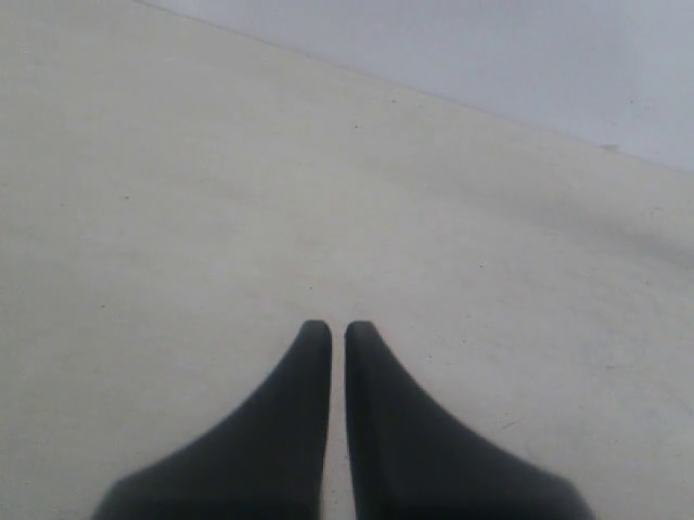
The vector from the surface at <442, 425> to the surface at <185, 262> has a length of 290 mm.
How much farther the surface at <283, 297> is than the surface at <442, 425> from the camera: 266 mm.
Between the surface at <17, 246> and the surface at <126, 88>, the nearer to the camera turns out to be the surface at <17, 246>.
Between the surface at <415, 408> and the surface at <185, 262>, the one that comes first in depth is the surface at <415, 408>.
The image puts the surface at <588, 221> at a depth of 535 mm.
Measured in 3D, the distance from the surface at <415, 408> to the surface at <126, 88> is 475 mm.
